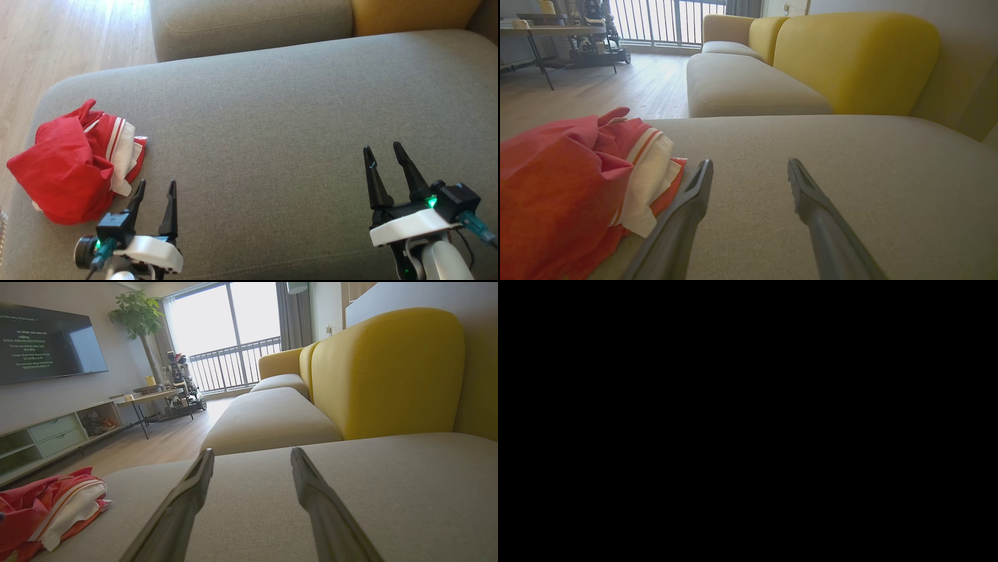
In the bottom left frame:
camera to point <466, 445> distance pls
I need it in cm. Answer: 37.4 cm.
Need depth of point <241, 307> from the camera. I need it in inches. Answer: 128.4 in.
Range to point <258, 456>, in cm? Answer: 47.8 cm.
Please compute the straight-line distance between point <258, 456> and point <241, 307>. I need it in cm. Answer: 344.9 cm.
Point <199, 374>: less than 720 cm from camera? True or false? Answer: True.
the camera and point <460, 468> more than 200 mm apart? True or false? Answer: True.
